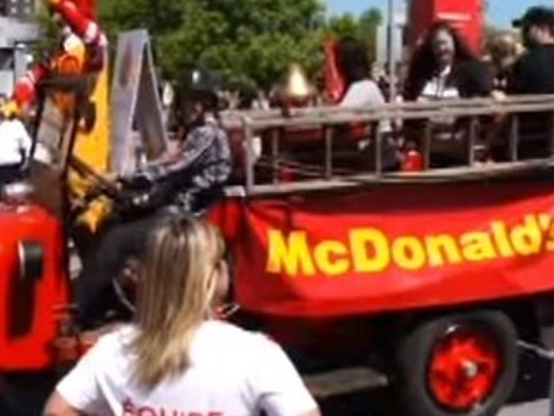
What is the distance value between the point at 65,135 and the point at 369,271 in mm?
1678

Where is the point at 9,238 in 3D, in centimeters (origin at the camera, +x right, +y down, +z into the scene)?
(-116, 13, 642)

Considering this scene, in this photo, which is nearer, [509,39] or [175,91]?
[175,91]

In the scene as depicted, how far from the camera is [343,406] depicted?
827 centimetres

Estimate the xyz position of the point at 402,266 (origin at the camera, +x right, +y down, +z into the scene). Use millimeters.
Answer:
(632, 294, 7368)

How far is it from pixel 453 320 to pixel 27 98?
3826 mm

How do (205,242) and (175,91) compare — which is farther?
(175,91)

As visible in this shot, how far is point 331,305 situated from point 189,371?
406 centimetres

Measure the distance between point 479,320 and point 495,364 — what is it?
0.28m

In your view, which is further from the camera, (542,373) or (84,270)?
(542,373)

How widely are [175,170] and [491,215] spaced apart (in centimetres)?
184

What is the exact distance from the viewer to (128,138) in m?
7.03

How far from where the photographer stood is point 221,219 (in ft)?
22.8

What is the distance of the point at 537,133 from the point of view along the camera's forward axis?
7816 millimetres

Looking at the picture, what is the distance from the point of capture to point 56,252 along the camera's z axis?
21.4ft

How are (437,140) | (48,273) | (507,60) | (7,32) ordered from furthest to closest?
(7,32) > (507,60) > (437,140) > (48,273)

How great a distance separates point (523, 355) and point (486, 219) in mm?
1411

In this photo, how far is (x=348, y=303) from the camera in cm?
723

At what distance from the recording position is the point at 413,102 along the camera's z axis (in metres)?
7.82

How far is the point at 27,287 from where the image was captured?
6447mm

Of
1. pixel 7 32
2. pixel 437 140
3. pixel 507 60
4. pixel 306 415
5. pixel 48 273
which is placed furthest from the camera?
pixel 7 32

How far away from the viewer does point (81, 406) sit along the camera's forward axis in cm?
332

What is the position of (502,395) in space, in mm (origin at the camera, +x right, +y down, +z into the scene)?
(1193, 994, 7759)
